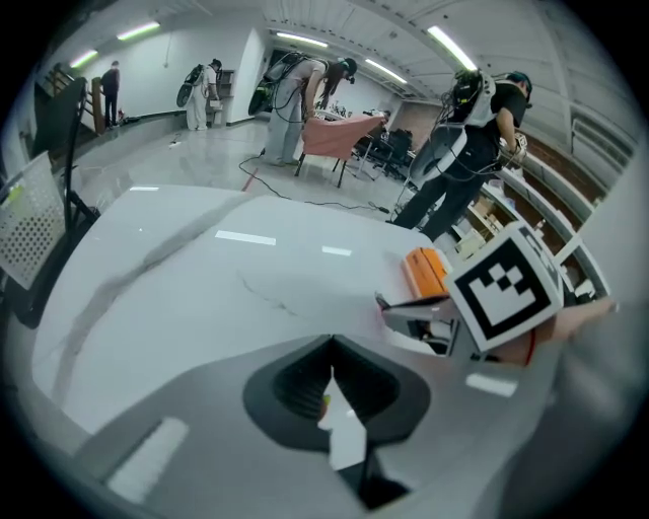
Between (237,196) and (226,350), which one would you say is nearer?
(226,350)

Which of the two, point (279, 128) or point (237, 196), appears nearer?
point (237, 196)

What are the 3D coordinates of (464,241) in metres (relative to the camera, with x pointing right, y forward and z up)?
(1.924, 1.751, 0.254)

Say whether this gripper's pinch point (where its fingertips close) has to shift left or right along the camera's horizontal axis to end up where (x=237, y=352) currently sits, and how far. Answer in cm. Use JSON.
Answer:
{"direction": "left", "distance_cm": 11.4}

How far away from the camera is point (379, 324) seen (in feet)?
0.767

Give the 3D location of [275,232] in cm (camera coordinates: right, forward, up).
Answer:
(-10.4, 28.2, 5.2)

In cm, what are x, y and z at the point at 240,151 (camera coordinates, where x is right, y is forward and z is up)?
(-112.2, 153.7, 137.0)

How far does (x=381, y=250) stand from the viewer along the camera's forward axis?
0.364m

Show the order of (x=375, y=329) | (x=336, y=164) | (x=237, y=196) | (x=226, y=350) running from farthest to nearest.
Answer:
(x=336, y=164)
(x=237, y=196)
(x=375, y=329)
(x=226, y=350)

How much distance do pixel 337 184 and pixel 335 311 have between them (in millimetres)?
1734

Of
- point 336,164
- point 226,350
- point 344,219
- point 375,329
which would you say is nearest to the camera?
point 226,350

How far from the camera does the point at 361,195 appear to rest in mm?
1715

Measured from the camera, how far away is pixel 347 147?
133.9 centimetres

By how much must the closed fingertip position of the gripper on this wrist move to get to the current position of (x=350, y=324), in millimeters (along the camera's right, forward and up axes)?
(23, 109, -45)

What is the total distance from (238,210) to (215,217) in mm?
51

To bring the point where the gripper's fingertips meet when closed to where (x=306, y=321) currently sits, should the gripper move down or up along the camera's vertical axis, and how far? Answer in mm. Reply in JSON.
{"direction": "down", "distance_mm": 32}

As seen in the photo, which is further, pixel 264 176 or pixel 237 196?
pixel 264 176

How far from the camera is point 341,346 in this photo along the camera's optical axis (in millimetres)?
91

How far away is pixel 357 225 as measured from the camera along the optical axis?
0.398m

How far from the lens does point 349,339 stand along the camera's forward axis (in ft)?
0.311

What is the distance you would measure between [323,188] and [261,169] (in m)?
0.674

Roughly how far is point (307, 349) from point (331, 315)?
14.0 cm

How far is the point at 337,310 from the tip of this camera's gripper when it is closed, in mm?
119

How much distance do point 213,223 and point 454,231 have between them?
10.362 feet

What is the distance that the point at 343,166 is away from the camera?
1537mm

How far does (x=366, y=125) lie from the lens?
115.9 centimetres

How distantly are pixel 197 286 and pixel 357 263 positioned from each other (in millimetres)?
277
